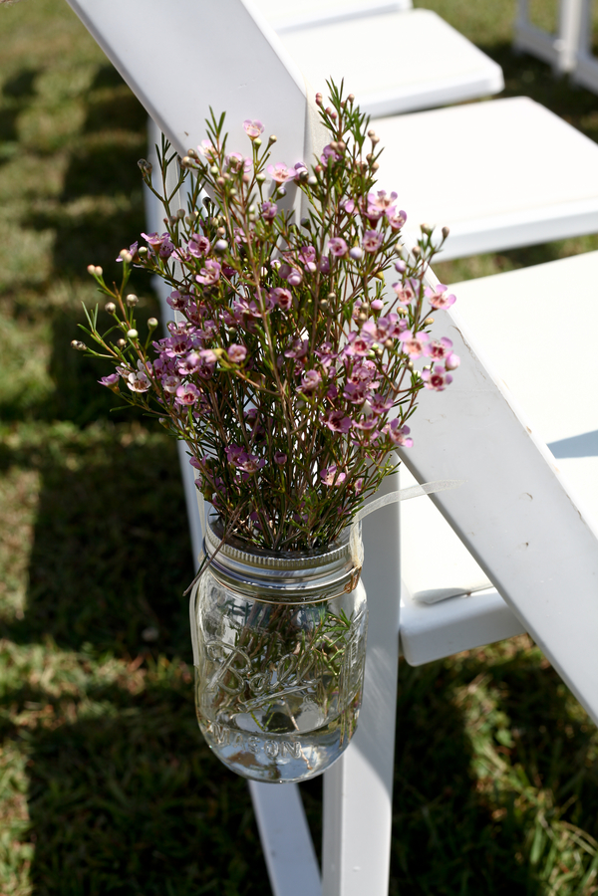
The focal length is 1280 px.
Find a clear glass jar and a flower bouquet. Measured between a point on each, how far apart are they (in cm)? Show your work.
Clear glass jar: pixel (278, 656), depth ≈ 59.7 cm
Flower bouquet: pixel (282, 413), depth ≈ 55.4 cm
Difference across the image ≈ 11.2 cm
Depth difference = 59.7 - 55.4 = 4.3 cm
Straight-line distance = √(difference across the image² + depth difference²) = √(11.2² + 4.3²) = 12.0 cm
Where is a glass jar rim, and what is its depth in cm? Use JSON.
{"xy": [280, 568], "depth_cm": 57.7}
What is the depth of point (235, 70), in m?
0.564
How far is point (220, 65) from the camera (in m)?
0.564
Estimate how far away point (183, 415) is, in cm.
58.3
